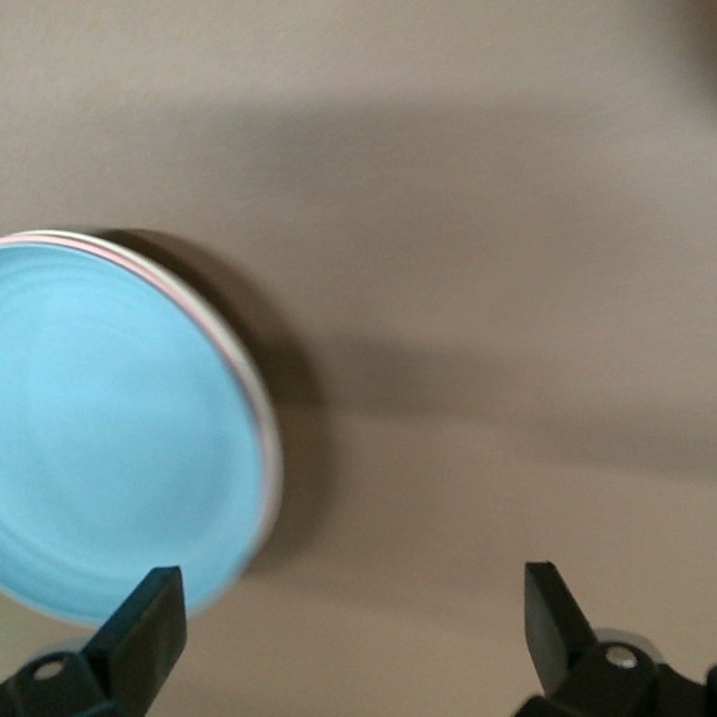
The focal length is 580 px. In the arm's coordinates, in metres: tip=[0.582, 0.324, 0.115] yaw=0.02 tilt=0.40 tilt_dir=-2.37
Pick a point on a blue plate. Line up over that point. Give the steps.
Blue plate: at (90, 447)
Where the gripper would land: (441, 400)
Offset right in the picture ≈ -0.188 m
Offset up in the picture ≈ -0.041 m
Picture right, in the arm's axes = (cos(yaw), sin(yaw)) = (cos(0.02), sin(0.02)) = (1.000, 0.020)
Picture up, in the arm's axes = (-sin(yaw), cos(yaw)) = (-0.020, 1.000)
Move = offset right * picture right + offset up * picture up = -0.188 * (1.000, 0.020) + (-0.041) * (-0.020, 1.000) = (-0.187, -0.045) m
Goal = tip + move = (0.582, 0.324) + (-0.187, -0.045) = (0.395, 0.279) m
Length of the move = sqrt((-0.187)^2 + (-0.045)^2) = 0.192 m
Lined up before moving (within 0.02 m)? 0.192 >= 0.02, so no
